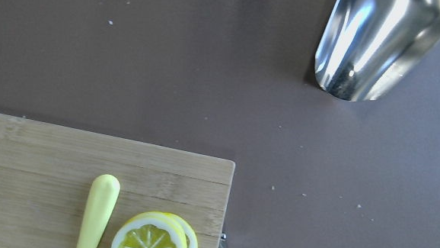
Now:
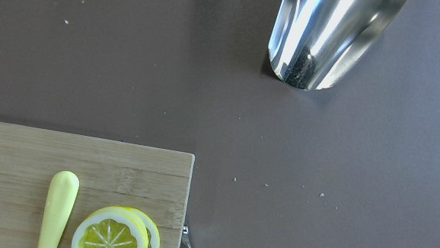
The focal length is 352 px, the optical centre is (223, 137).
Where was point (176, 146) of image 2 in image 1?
[216, 152]
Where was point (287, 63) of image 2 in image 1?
[331, 74]
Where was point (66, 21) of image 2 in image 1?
[110, 22]
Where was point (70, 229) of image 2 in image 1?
[109, 233]
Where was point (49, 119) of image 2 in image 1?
[89, 120]
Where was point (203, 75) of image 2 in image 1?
[245, 82]
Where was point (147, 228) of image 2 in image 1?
[186, 235]
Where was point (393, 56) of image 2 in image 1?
[436, 71]
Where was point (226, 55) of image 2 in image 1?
[269, 62]
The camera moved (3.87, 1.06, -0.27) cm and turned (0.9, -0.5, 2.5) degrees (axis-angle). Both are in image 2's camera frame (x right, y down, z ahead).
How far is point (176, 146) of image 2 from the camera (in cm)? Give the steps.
Match in image 1: (216, 152)
Lens distortion: small
Corrected for the turn = (216, 152) rotated by (-0.9, 0.5, -2.5) degrees = (220, 158)
Disparity in x = 220 - 176 = 44 px
Pixels from centre = 220 - 223 = -3 px
Depth = (focal length × move right - pixels from centre × move ahead) / disparity = (352 × 3.87 - (-3) × (-0.27)) / 44 = (1362.24 - 0.81) / 44 = 1361.43 / 44 = 30.9 cm
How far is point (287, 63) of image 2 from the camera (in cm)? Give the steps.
Match in image 1: (331, 74)
Lens distortion: small
Corrected for the turn = (331, 74) rotated by (-0.9, 0.5, -2.5) degrees = (331, 75)
Disparity in x = 331 - 287 = 44 px
Pixels from centre = 331 - 223 = 108 px
Depth = (focal length × move right - pixels from centre × move ahead) / disparity = (352 × 3.87 - 108 × (-0.27)) / 44 = (1362.24 - (-29.16)) / 44 = 1391.4 / 44 = 31.6 cm
